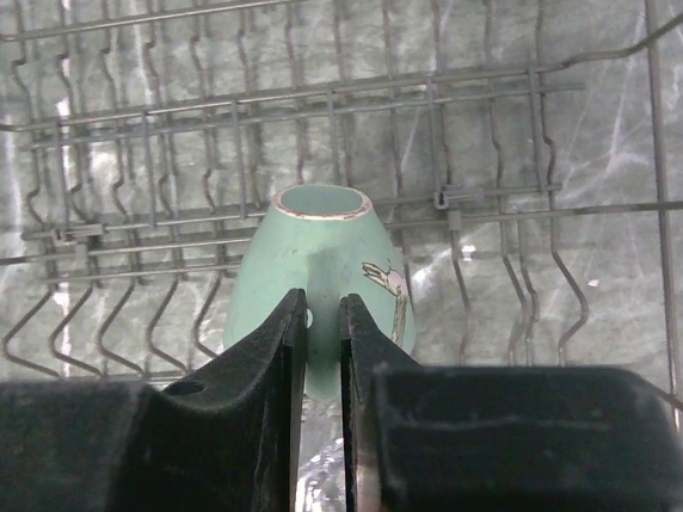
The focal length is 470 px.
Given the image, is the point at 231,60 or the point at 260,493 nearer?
the point at 260,493

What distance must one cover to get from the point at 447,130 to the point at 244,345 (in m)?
0.224

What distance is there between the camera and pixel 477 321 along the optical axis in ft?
0.938

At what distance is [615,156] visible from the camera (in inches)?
10.79

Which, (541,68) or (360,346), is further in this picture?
(541,68)

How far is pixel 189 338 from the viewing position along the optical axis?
0.992ft

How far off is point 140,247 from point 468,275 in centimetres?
20.8

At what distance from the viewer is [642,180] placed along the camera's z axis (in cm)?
27.3

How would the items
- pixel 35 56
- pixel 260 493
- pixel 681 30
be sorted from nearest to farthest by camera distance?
pixel 260 493
pixel 681 30
pixel 35 56

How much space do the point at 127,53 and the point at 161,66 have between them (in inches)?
0.98

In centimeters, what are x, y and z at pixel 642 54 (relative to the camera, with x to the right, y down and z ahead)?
(17.8, -11.9, 27.0)

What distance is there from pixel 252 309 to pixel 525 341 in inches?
7.24

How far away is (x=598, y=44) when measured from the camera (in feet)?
0.892

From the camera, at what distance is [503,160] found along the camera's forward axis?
0.916 feet

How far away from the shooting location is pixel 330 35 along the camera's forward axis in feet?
0.936

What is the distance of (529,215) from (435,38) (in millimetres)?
121

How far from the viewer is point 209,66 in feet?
0.961

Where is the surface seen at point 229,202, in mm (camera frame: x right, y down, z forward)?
(-70, -34, 296)

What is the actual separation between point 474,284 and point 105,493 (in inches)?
10.74

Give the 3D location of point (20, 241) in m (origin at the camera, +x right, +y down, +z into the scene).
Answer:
(-0.213, -0.010, 0.310)

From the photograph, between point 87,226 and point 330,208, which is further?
point 87,226

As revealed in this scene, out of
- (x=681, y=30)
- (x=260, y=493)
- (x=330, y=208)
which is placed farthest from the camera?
(x=681, y=30)

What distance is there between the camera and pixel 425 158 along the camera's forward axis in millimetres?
284
